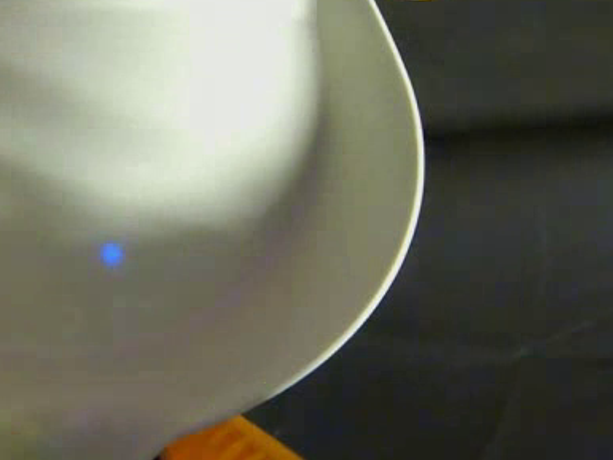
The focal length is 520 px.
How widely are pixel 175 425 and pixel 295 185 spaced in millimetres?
90

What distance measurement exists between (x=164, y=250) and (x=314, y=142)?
0.062m

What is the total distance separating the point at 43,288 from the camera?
13.6 cm

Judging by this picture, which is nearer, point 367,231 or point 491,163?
point 367,231

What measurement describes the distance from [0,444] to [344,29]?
0.544 ft

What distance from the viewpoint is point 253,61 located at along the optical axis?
160 mm

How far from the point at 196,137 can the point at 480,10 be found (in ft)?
1.038

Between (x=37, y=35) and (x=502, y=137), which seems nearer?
(x=37, y=35)

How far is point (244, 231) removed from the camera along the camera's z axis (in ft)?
0.527

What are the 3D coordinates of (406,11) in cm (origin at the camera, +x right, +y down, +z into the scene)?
(10.0, -19.2, 39.0)

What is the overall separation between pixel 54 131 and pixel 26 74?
0.075ft

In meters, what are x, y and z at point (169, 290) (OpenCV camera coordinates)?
(-0.040, 0.021, 0.150)

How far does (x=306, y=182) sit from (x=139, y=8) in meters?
0.083

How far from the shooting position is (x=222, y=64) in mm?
156

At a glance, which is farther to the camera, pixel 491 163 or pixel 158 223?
pixel 491 163

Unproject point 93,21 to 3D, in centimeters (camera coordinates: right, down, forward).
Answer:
(-6.2, -7.4, 13.5)

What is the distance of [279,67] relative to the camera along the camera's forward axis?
0.163m

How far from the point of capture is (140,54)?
145mm

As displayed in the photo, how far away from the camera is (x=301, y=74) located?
165 millimetres

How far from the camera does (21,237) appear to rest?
13.5 cm

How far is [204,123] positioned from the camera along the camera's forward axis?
158mm
